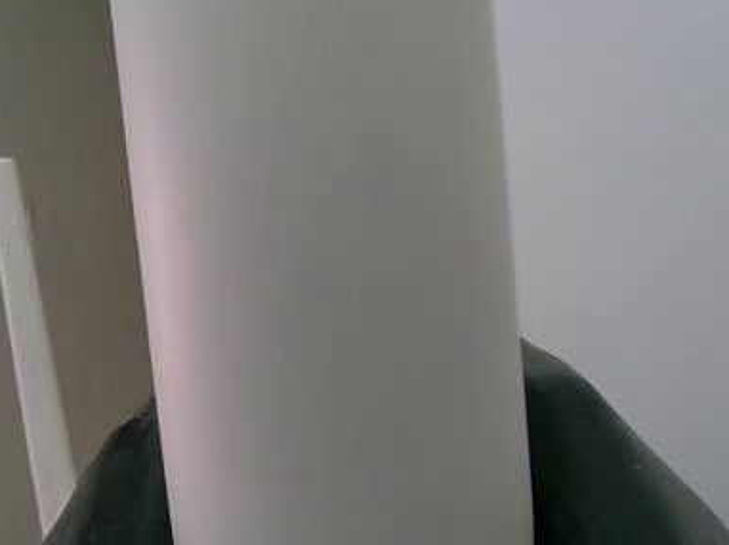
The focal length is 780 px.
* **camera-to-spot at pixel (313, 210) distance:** 5.8 centimeters
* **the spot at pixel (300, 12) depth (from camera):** 5.9 centimeters
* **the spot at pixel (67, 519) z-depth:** 6.4 centimeters
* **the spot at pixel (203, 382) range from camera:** 5.9 centimeters
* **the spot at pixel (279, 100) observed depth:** 5.8 centimeters
